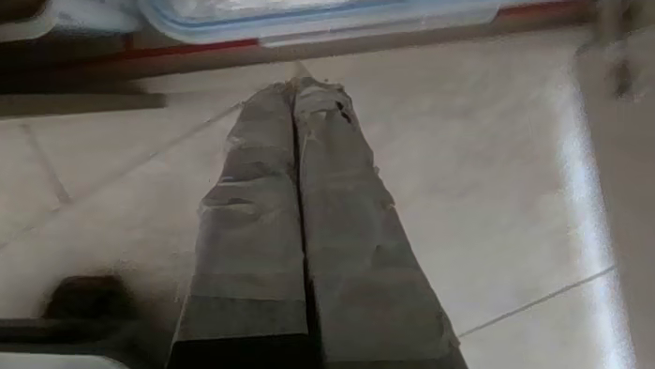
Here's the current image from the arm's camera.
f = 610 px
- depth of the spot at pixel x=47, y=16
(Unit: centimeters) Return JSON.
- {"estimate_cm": 40.2}
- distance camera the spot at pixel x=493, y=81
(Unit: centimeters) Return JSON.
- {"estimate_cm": 65.5}
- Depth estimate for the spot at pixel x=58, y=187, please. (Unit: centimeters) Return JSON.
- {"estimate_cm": 71.4}
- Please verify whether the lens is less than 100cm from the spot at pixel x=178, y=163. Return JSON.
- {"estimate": true}
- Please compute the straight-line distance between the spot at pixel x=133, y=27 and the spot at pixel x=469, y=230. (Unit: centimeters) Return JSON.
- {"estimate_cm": 41.0}
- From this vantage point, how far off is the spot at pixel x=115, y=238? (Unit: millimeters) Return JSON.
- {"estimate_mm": 714}
